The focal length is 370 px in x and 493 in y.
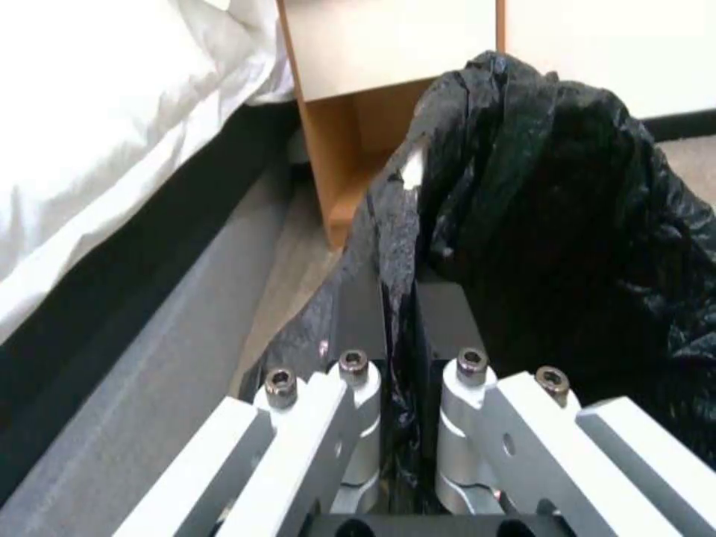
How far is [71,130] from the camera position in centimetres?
35.3

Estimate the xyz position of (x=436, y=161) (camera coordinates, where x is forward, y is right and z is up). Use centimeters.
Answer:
(13.8, 2.9, 3.1)

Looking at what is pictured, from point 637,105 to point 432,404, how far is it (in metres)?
1.063

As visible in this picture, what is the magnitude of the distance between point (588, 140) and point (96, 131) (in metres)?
0.435

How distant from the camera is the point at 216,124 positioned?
1.769 ft

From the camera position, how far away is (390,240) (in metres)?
0.117

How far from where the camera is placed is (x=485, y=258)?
0.188 meters

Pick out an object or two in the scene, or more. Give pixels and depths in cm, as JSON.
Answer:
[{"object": "crinkled black bag", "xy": [567, 224], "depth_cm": 19.7}]

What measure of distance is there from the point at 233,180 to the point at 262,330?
0.231 m

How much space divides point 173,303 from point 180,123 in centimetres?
19.8

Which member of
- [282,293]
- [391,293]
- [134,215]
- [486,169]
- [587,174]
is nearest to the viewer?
[391,293]

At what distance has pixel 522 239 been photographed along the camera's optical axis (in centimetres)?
19.3

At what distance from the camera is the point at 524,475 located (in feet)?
0.230

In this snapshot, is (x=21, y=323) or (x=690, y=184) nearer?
(x=21, y=323)

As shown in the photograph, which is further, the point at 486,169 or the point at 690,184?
the point at 690,184

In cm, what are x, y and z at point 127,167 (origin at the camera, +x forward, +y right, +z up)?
(41.1, -26.4, 8.8)

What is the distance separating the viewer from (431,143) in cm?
13.2

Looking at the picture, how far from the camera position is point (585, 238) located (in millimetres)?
205
